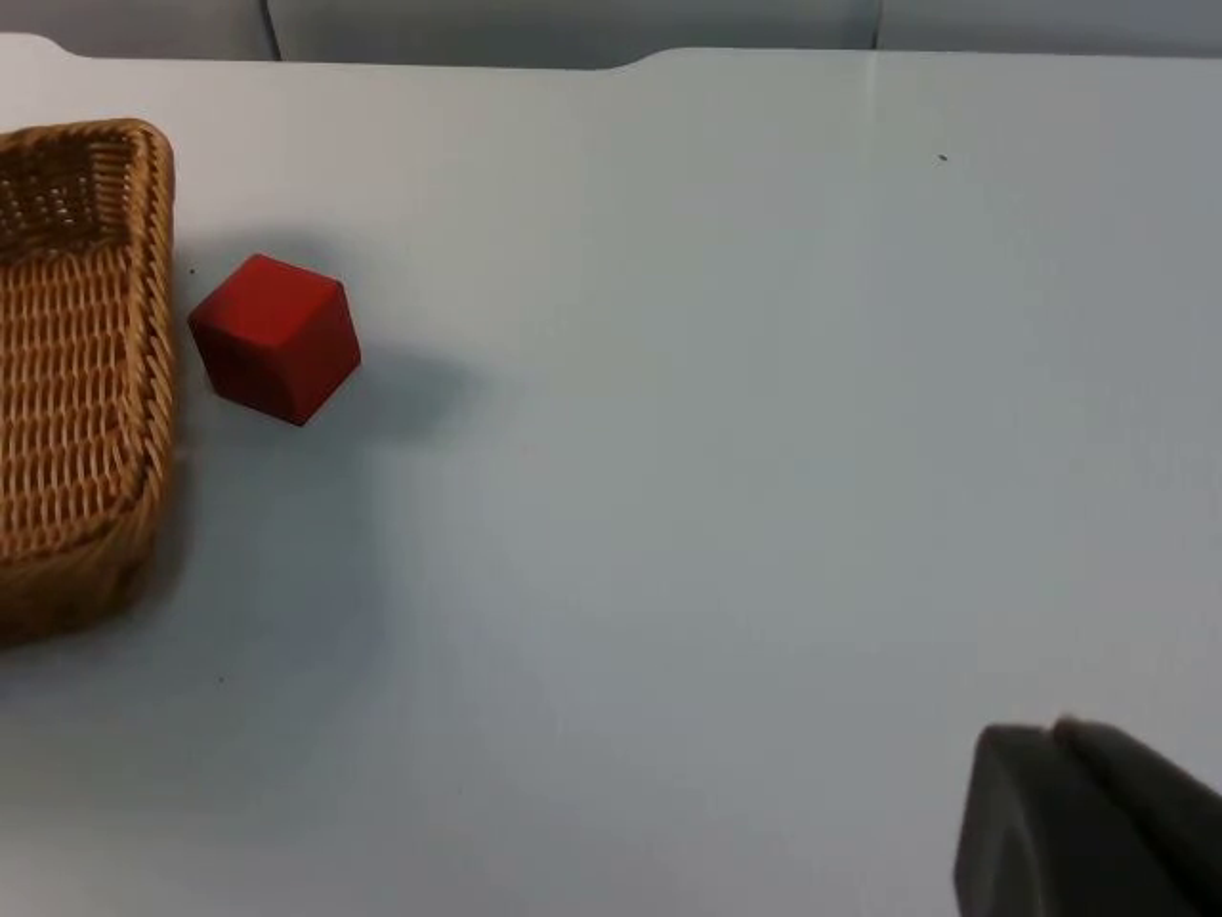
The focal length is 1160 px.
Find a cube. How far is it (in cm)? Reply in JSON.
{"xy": [275, 337], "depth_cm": 50.3}
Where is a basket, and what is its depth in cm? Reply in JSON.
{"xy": [88, 346], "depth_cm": 54.9}
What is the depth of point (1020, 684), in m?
0.434
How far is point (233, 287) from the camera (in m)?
0.525
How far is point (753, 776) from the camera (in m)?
0.412
